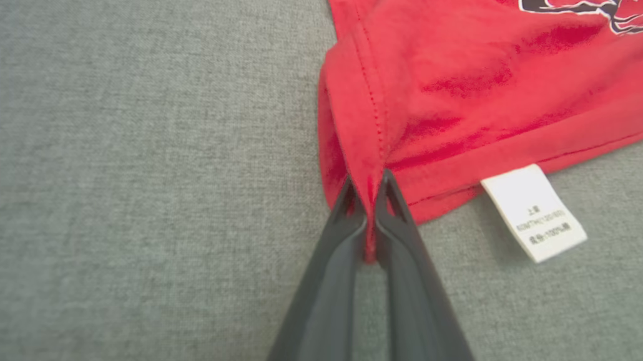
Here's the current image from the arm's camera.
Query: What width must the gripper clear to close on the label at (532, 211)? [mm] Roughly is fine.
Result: 35
